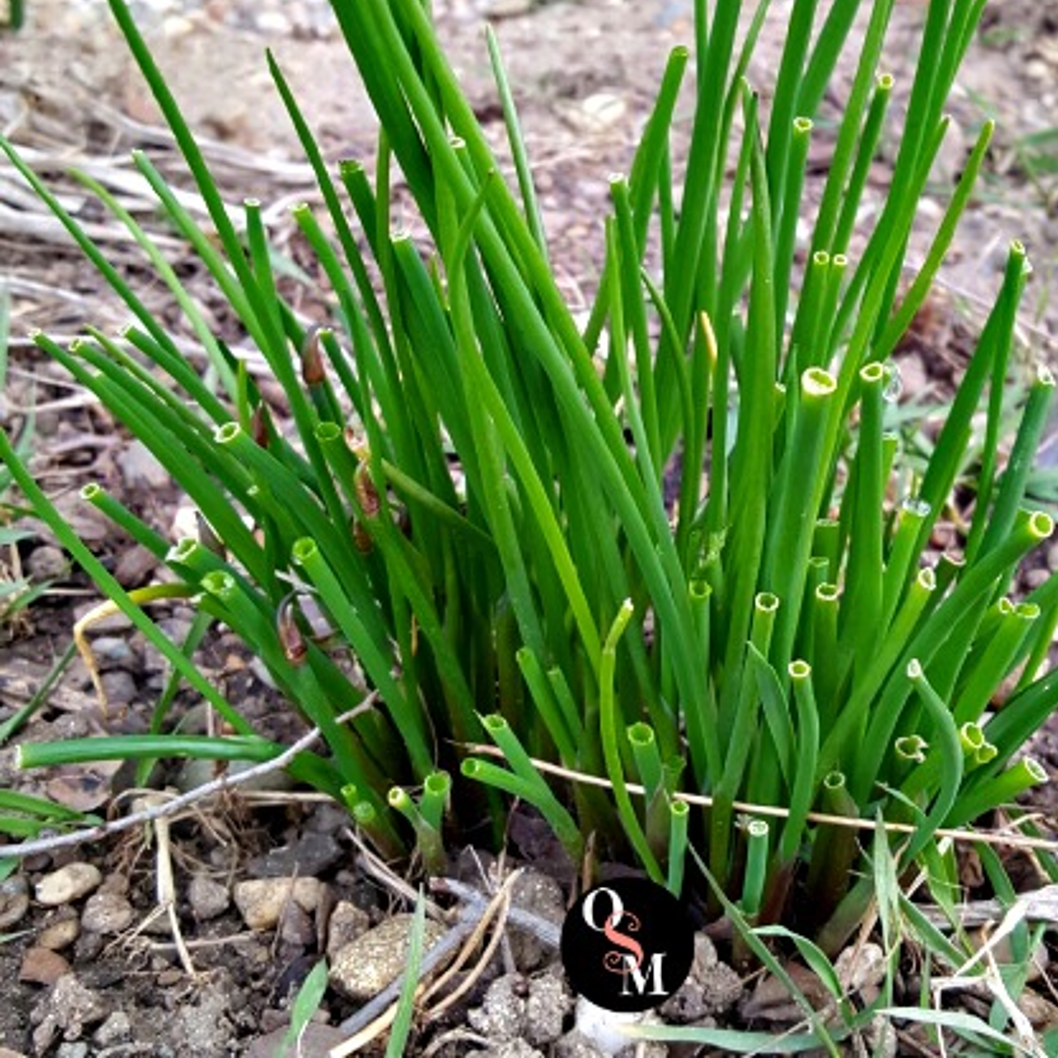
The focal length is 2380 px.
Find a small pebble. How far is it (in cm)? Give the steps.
Location: (375, 957)
Opposite edges: (334, 990), (436, 921)
Span in the image = sqrt((436 - 334)^2 + (990 - 921)^2) = 123 px
Real span ≈ 2.5 cm
Distance = focal length * real span / span in the image = 2380 * 2.5 / 123 = 48.4 cm
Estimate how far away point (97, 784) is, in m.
0.54
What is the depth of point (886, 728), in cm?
45.0
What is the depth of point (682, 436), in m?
0.49
